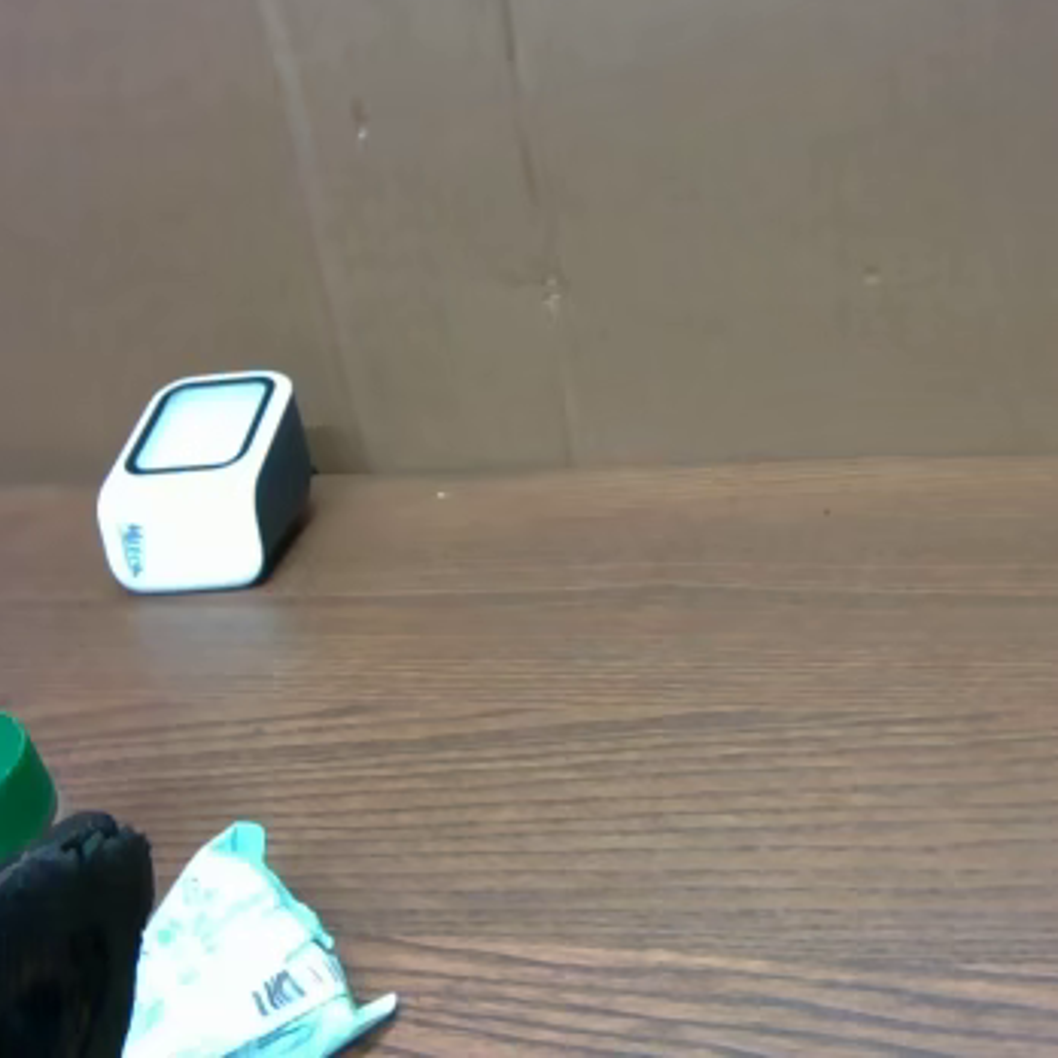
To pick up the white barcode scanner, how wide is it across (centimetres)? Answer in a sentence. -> The white barcode scanner measures 11.2 centimeters across.
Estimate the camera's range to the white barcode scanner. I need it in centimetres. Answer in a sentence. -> The distance between the lens and the white barcode scanner is 53.1 centimeters.
